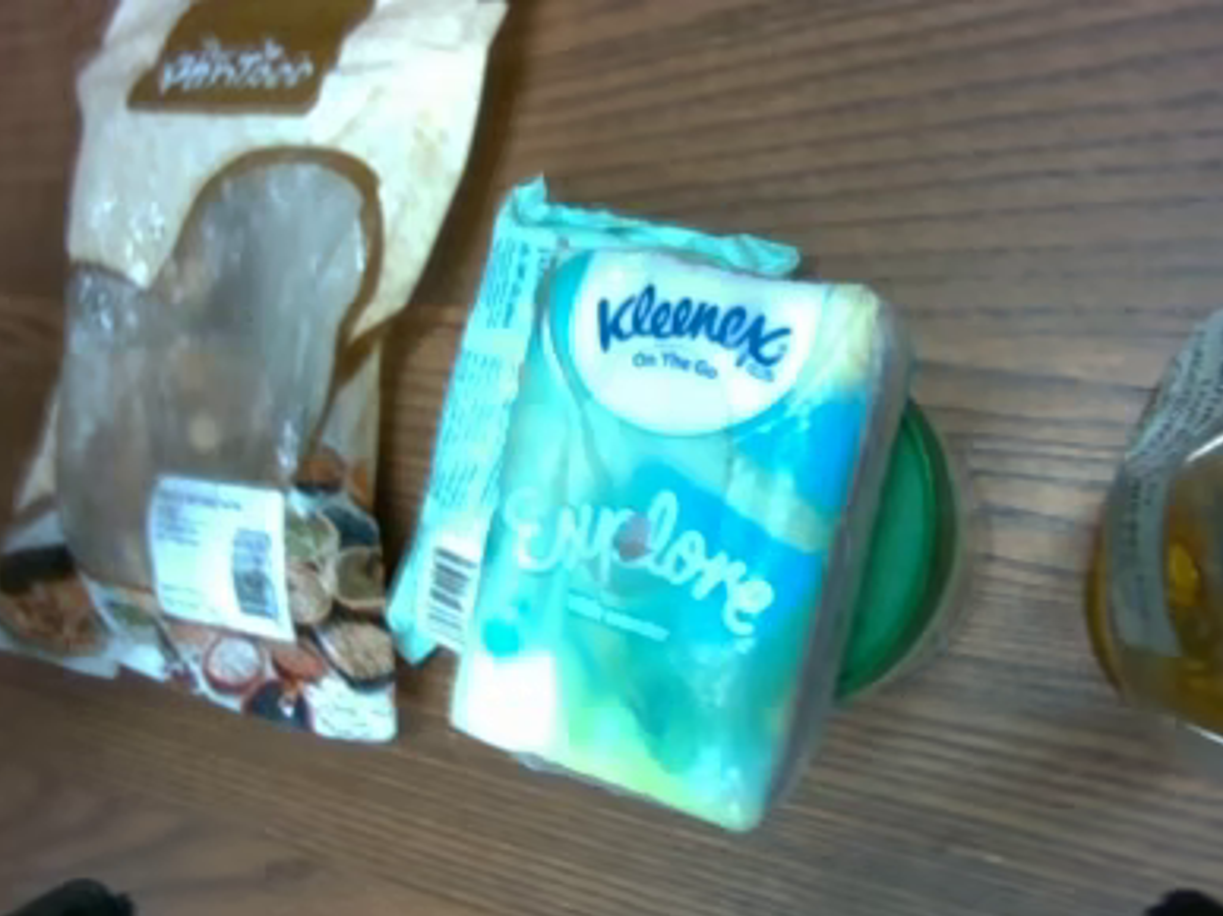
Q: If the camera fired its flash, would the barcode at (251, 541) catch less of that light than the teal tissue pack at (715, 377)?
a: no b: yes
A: b: yes
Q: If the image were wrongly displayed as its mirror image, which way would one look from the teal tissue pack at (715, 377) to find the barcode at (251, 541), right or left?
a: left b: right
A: b: right
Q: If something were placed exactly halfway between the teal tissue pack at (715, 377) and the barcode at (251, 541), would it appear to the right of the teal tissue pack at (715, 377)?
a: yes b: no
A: b: no
